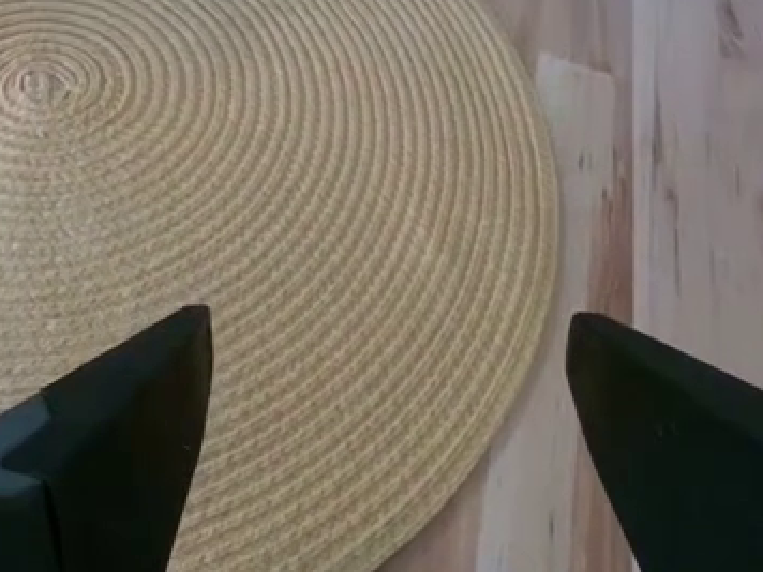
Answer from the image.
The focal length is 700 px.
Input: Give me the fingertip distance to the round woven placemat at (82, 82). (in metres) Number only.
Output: 0.187
